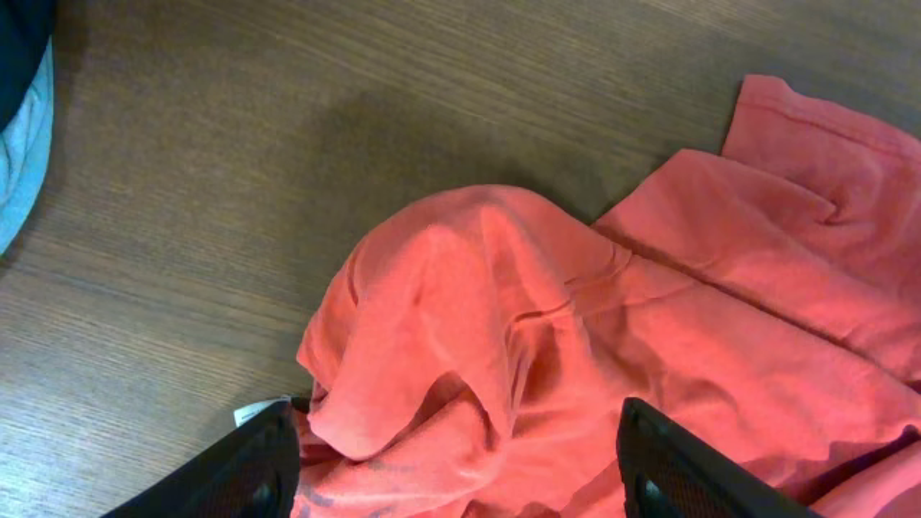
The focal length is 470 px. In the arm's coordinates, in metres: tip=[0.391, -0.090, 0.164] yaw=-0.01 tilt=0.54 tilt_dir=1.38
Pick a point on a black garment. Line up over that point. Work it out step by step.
Black garment: at (23, 26)
Where the gripper would land: (433, 355)
Gap right in the image ≈ -0.207 m
Gap up in the image ≈ 0.157 m
Image right, in the arm's axes = (cos(yaw), sin(yaw)) = (cos(-0.01), sin(-0.01)) = (1.000, -0.010)
Image up, in the arm's axes = (-sin(yaw), cos(yaw)) = (0.010, 1.000)
Move = gap right × image right + gap up × image up = -0.207 × (1.000, -0.010) + 0.157 × (0.010, 1.000) = (-0.205, 0.159) m
New position = tip + move = (0.391, -0.090) + (-0.205, 0.159) = (0.186, 0.069) m
Length of the move = √((-0.205)² + 0.159²) = 0.259 m
Lined up already (within 0.02 m)? 0.259 ≥ 0.02, so no
